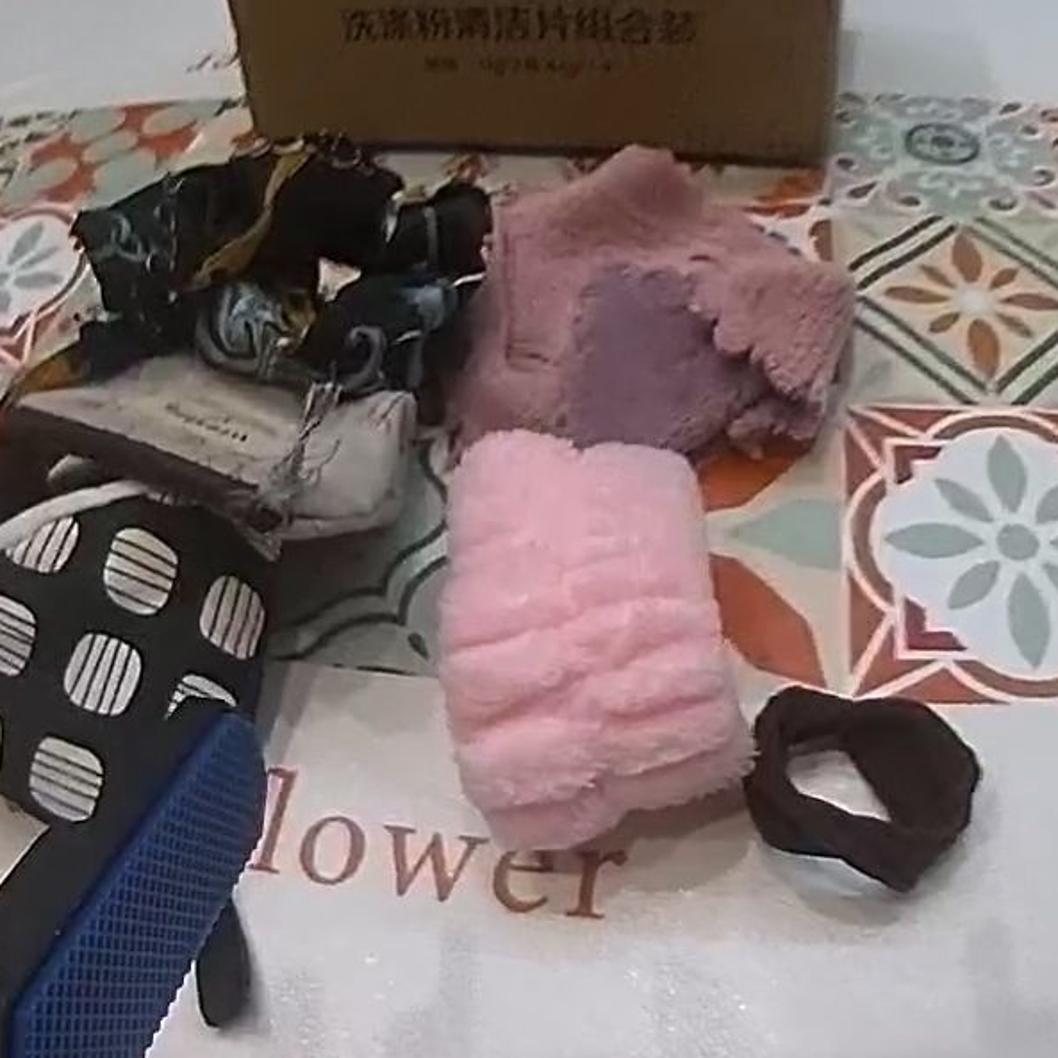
Please work out how wide the fluffy pink roll @ (582, 650) is. Use m. Roughly is fine. Number only.
=> 0.05
Please tell me whether the mauve plush cloth @ (573, 297) or the fluffy pink roll @ (582, 650) is farther from the camera.
=> mauve plush cloth
